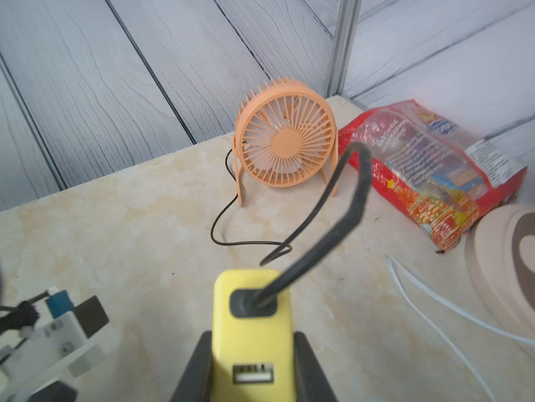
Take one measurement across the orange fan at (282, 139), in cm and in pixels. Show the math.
Actual span ≈ 12.9 cm
Edges: (233, 145), (337, 133)
Span in pixels = √((337 − 233)² + (145 − 133)²) = 105 px
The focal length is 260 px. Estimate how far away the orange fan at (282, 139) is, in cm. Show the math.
Depth = focal length × actual span / span in pixels = 260 × 12.9 / 105 = 31.9 cm
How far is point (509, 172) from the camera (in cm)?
32.5
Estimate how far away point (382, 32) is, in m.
0.47
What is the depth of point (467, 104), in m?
0.40
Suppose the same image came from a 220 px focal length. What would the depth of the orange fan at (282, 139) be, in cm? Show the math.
Depth = focal length × actual span / span in pixels = 220 × 12.9 / 105 = 27.0 cm
